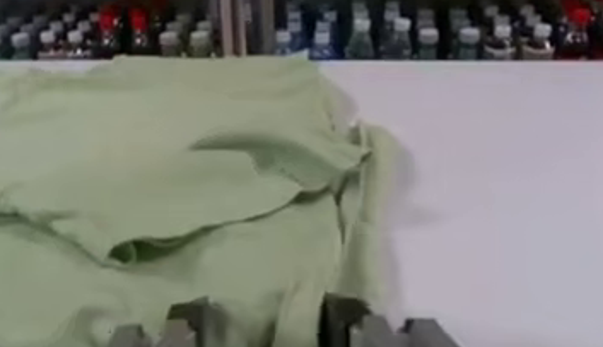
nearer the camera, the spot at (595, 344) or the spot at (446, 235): spot at (595, 344)
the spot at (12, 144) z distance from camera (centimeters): 38.1
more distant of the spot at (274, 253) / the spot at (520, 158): spot at (520, 158)
